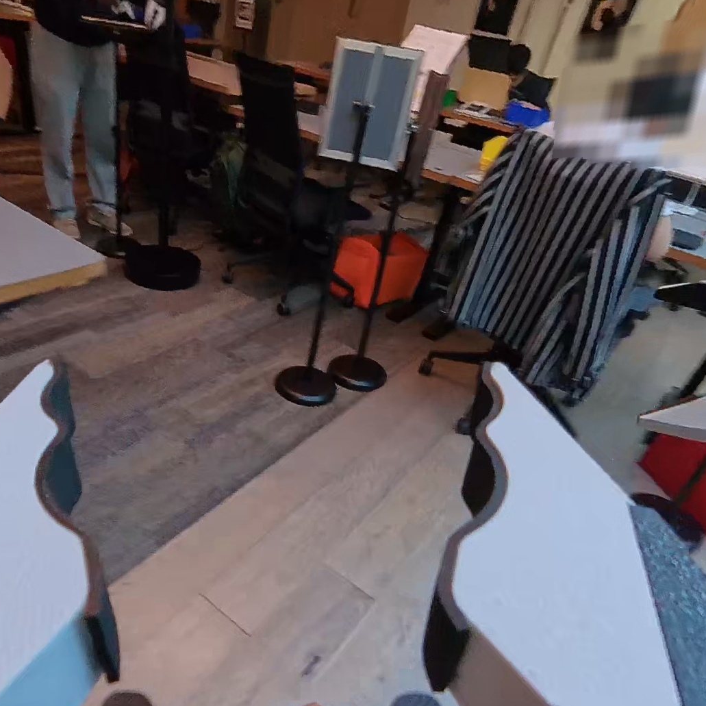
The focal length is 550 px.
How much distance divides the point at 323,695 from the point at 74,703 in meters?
1.29

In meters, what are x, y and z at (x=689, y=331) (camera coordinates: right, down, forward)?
(1.918, -0.090, 3.618)

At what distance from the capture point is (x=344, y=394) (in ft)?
7.16

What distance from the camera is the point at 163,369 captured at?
2.04m

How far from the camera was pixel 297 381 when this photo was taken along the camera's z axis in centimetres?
212.7

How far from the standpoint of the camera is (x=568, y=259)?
1754 millimetres

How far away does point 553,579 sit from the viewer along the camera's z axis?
77 mm

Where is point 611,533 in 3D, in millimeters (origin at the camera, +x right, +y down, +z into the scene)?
(37, 28, 87)

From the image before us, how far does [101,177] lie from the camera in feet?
9.23

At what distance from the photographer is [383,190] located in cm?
499.6

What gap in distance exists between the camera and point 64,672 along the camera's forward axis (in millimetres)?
58

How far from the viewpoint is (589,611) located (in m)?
0.07

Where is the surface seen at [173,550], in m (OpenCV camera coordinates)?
(-0.485, 0.523, 1.355)
